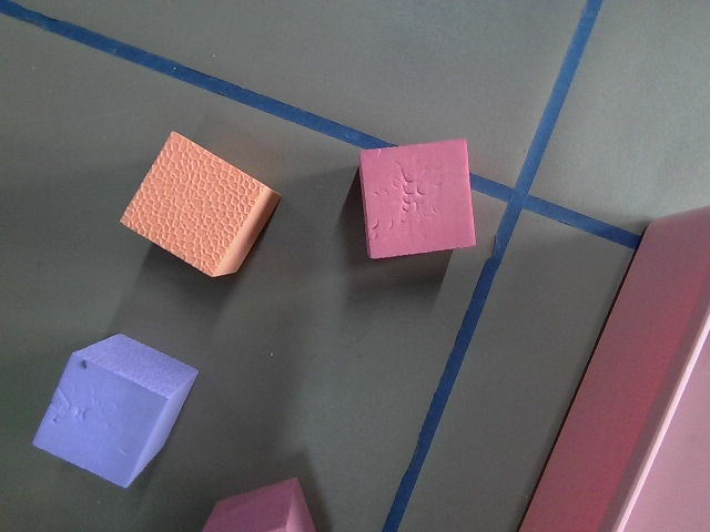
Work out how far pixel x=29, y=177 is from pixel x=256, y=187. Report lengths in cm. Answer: 17.5 centimetres
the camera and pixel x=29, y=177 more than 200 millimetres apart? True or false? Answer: True
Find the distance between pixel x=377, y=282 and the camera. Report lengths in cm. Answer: 34.7 centimetres
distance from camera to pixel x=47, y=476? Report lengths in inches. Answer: 13.9 inches
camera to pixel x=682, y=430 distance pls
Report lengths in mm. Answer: 351 millimetres
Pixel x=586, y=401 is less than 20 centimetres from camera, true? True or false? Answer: False
